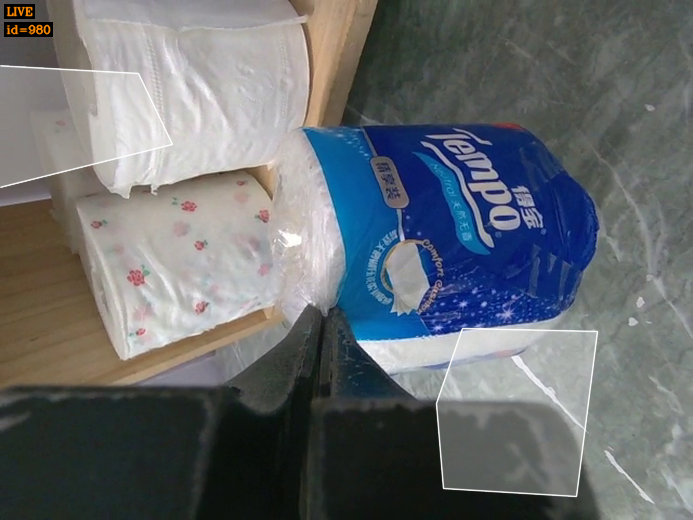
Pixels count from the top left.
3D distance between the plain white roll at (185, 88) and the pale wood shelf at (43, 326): 8.6 inches
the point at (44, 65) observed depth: 12.4 inches
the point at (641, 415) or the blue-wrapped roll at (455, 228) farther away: the point at (641, 415)
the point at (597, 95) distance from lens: 7.4 inches
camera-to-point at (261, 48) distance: 8.2 inches
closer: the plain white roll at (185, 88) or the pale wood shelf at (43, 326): the plain white roll
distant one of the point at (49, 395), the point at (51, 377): the point at (51, 377)
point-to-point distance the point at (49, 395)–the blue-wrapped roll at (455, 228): 4.5 inches
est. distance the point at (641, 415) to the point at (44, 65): 17.6 inches
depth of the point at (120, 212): 9.8 inches
